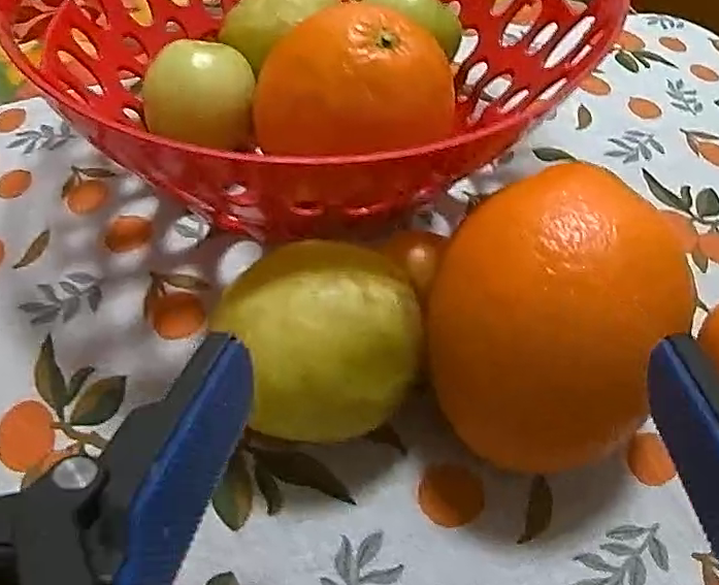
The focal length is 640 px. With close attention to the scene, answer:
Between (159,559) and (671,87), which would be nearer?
(159,559)

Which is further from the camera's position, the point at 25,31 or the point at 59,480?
the point at 25,31

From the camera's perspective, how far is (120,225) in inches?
10.08

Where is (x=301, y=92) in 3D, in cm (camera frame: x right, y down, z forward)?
(-2.0, -6.6, 20.4)

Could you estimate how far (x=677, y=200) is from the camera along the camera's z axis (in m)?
0.272

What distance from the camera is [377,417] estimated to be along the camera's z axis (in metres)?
0.175

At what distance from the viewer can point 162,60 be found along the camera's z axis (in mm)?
242

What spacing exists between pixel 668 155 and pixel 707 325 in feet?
0.423

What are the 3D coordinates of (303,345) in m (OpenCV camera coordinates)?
(-0.014, 0.014, 0.162)

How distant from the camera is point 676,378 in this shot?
99 mm

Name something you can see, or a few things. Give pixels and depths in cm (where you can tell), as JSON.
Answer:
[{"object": "yellow-green fruit", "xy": [321, 336], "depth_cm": 16.2}, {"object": "red basket", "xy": [543, 99]}]

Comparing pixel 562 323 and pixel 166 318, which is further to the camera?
pixel 166 318

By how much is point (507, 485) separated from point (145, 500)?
0.139 m

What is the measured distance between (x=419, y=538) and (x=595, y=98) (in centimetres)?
25.6

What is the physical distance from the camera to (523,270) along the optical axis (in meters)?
0.148

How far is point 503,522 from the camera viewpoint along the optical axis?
7.25 inches

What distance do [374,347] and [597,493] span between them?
9.1 centimetres

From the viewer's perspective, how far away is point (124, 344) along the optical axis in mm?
221
